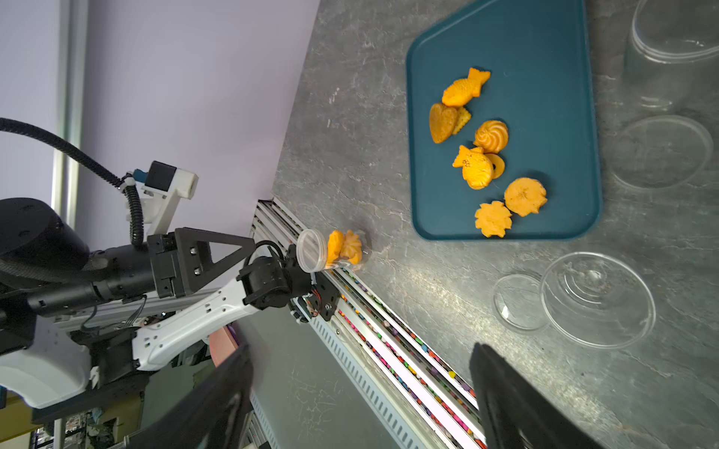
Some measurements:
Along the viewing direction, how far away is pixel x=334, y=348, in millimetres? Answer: 518 millimetres
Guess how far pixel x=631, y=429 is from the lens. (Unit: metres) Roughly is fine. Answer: 0.25 metres
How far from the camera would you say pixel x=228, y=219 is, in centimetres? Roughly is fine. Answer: 70 centimetres
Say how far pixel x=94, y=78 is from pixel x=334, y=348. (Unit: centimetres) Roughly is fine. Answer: 63 centimetres
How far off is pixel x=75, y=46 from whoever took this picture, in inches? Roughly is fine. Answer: 16 inches
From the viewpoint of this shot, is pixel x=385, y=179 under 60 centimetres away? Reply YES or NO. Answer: YES
